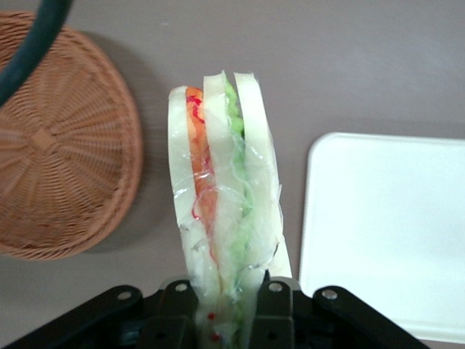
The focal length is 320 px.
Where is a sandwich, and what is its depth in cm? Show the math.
Pixel: (223, 164)
Opposite edges: (177, 218), (279, 205)
Size in the image = √((279 - 177)² + (218 - 205)²) = 103 px
Physical size ≈ 4.2 cm
Depth = focal length · physical size / size in the image = 320 · 4.2 / 103 = 13.0 cm
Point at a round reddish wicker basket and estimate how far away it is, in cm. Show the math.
Pixel: (70, 138)
Opposite edges: (69, 29), (69, 255)
Size in the image = 255 - 29 = 226 px
Physical size ≈ 26.3 cm
Depth = focal length · physical size / size in the image = 320 · 26.3 / 226 = 37.2 cm
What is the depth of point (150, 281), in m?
0.446
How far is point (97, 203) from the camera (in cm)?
41.5
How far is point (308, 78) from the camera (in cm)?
38.5
